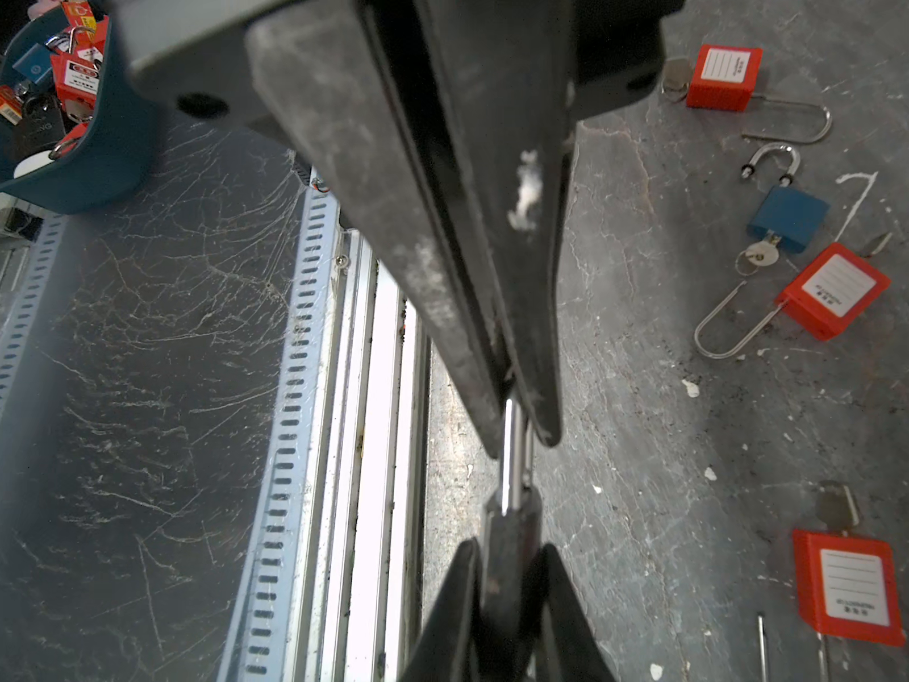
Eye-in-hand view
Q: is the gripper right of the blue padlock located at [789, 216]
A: nope
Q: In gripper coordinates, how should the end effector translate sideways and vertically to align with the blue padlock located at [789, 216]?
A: Right: 19.7 cm / up: 4.1 cm.
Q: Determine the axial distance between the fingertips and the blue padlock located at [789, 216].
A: 20.5 cm.
